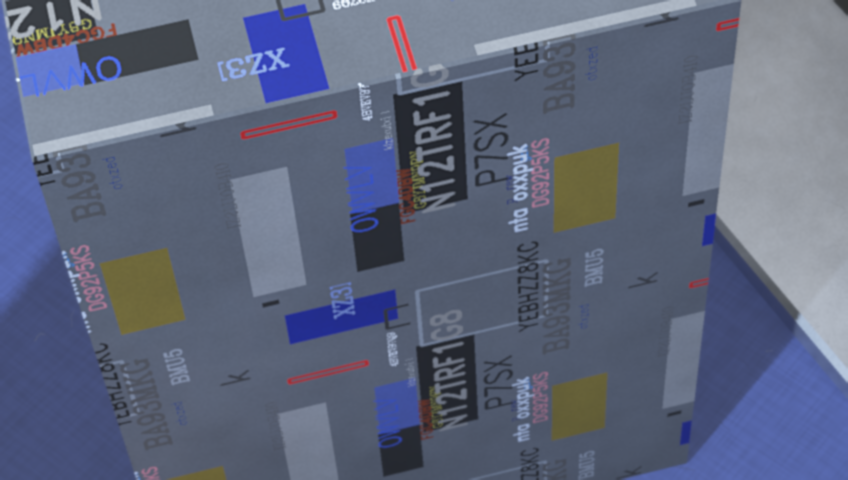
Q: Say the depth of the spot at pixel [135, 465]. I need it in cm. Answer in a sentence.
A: Its depth is about 59.0 centimeters.
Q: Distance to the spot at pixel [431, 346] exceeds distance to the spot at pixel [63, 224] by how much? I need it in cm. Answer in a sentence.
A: The spot at pixel [431, 346] is farther by 8.3 centimeters.
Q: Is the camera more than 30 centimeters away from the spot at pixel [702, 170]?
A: yep
